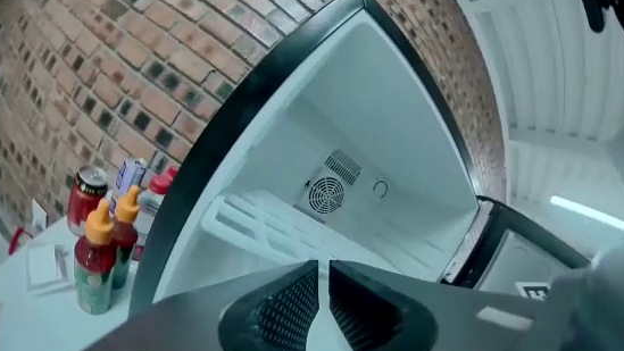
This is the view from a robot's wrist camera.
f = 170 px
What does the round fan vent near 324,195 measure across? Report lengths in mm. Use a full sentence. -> The round fan vent near 324,195 is approximately 77 millimetres in width.
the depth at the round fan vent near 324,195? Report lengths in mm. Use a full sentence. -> The depth of the round fan vent near 324,195 is 357 millimetres.
